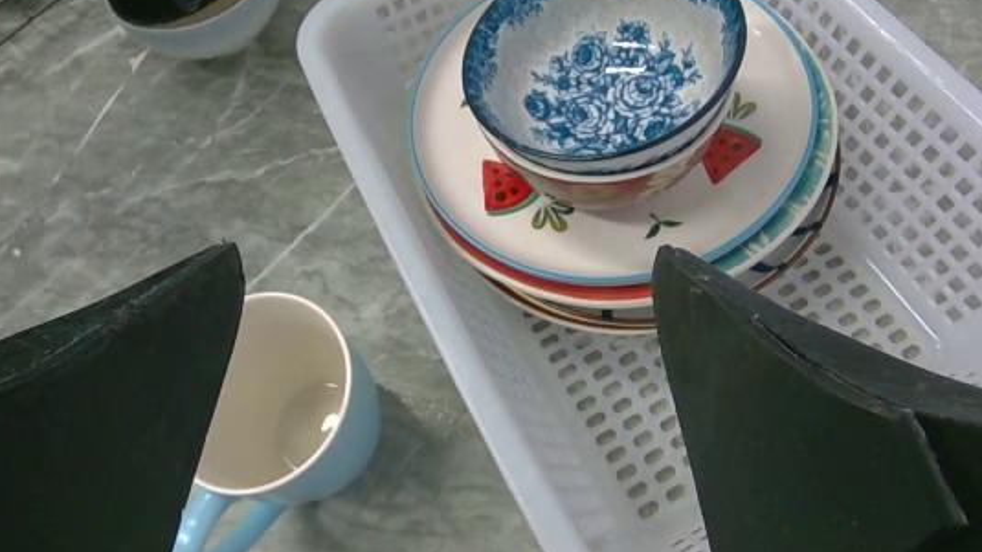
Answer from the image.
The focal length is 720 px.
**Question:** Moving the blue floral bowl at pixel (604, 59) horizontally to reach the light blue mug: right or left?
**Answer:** Left

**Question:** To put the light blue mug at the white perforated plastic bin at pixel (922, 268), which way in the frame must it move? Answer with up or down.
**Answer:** Up

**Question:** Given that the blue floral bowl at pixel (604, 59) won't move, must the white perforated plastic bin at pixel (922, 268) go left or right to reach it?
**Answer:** Left

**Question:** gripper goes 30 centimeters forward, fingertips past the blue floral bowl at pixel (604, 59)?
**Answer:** Yep

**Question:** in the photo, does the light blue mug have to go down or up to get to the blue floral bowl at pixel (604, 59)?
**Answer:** Up

